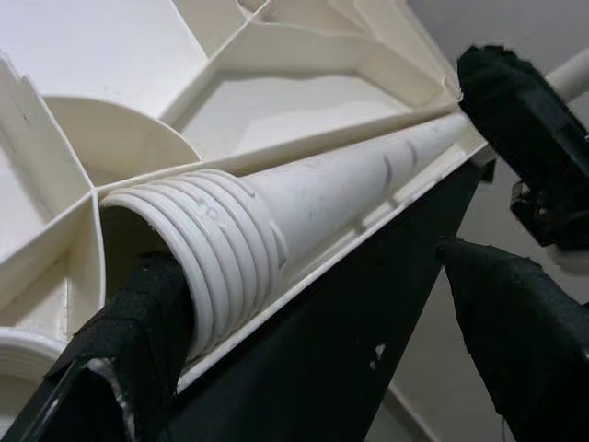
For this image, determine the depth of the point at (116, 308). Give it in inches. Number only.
2.6

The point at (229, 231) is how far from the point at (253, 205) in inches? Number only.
0.4

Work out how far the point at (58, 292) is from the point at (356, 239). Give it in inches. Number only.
4.9

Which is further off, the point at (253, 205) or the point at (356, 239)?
point at (356, 239)

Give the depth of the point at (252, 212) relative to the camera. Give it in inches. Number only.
3.6

